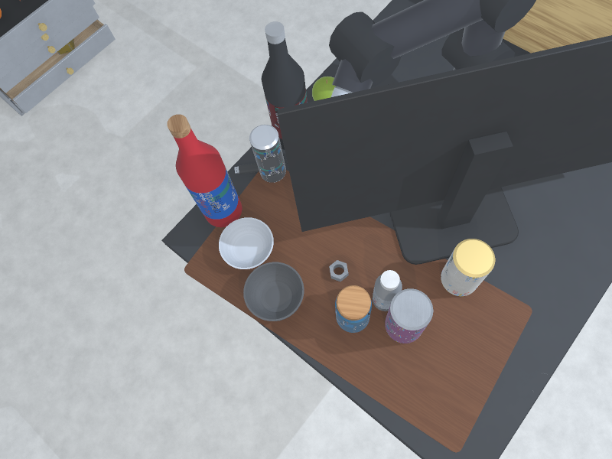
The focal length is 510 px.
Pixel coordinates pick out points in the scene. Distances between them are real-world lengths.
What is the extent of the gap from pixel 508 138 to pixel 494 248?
0.291m

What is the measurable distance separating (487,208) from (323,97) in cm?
39.2

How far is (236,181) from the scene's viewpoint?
40.97 inches

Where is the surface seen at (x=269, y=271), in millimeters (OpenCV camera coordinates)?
(-66, 76, 937)

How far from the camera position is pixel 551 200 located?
976mm

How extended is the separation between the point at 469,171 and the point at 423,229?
223 millimetres

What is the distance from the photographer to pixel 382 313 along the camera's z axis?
91.6 centimetres

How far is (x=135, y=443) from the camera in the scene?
1689 millimetres

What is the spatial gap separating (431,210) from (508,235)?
0.146 m

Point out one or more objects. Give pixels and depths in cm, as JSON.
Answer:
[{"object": "can", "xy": [467, 267], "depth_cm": 81.2}, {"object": "nut", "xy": [338, 276], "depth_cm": 93.0}, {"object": "plug", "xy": [246, 168], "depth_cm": 103.8}]

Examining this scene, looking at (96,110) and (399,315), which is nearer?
(399,315)

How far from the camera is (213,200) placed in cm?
89.5

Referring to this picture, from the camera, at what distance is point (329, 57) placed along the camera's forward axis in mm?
2238

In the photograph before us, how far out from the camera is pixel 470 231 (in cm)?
95.3

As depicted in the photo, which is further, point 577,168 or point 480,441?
point 577,168

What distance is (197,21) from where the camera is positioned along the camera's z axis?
237.3 centimetres

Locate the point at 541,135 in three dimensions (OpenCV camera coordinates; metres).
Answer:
(0.348, -0.138, 0.758)

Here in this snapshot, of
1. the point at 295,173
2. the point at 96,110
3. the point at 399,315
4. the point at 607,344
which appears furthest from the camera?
the point at 96,110
